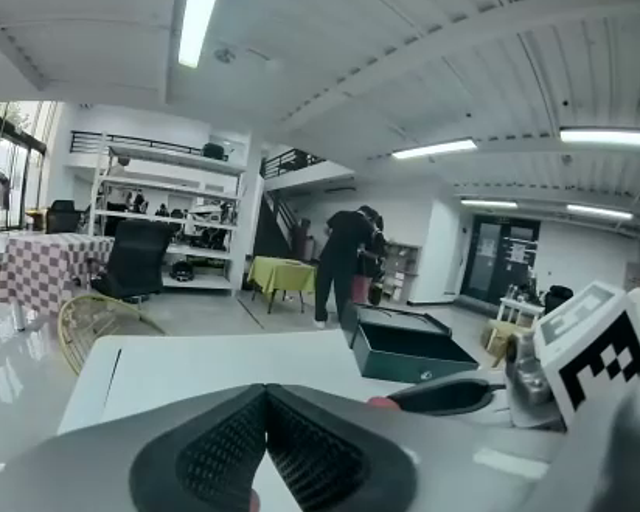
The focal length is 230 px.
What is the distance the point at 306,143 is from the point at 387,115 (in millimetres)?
1563

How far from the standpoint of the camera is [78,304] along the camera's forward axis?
5.009 feet

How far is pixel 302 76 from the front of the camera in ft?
7.995

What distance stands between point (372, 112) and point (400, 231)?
3.018m

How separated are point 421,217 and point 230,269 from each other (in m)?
4.165

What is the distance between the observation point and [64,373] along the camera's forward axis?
0.812 m

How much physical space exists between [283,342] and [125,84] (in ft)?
13.272

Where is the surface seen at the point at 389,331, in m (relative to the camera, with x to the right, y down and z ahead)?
(0.164, 0.171, 0.532)

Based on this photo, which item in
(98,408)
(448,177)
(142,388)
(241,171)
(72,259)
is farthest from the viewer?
(448,177)

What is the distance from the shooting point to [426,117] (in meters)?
2.937

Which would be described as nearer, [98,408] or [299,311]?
[98,408]

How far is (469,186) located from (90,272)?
22.212 feet

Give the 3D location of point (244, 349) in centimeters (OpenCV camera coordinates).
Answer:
(-13.8, 17.9, 40.5)

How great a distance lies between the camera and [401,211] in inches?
216.71

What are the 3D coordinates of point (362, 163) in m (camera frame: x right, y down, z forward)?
(0.941, -1.948, 4.911)

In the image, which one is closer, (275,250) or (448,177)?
(448,177)

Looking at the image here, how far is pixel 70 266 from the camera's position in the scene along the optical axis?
1.037 metres

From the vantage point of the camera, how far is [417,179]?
17.206ft

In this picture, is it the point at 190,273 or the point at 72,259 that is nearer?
the point at 72,259

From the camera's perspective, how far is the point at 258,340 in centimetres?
45.1

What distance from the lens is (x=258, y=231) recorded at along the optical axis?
595.2 centimetres

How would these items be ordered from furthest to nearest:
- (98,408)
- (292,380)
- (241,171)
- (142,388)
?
(241,171)
(292,380)
(142,388)
(98,408)

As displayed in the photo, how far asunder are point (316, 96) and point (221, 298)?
3050 millimetres
